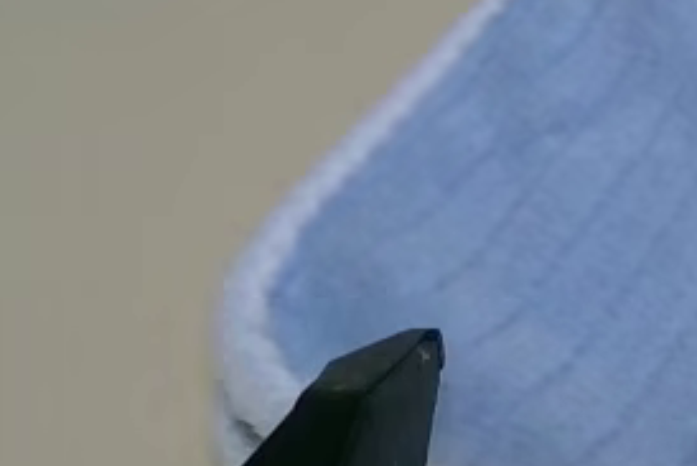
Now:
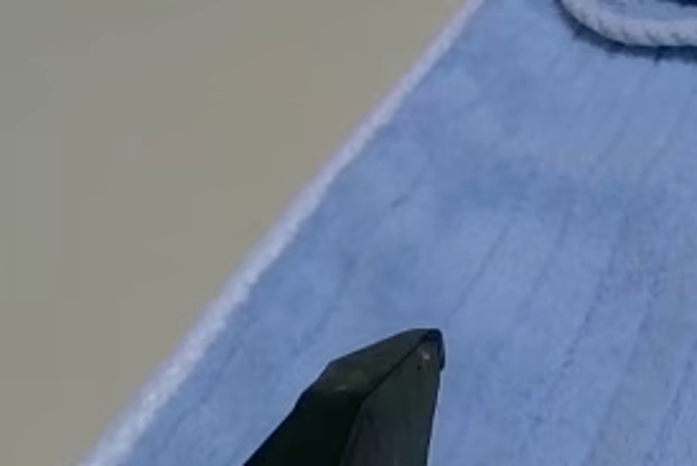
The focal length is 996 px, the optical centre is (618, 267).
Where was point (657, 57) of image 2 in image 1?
out of view
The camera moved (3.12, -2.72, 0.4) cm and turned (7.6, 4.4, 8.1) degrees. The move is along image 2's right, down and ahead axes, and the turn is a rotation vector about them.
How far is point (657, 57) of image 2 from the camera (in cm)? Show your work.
Same point in image 1: out of view, so can't triangulate
Depth by eye ~ 25.0 cm
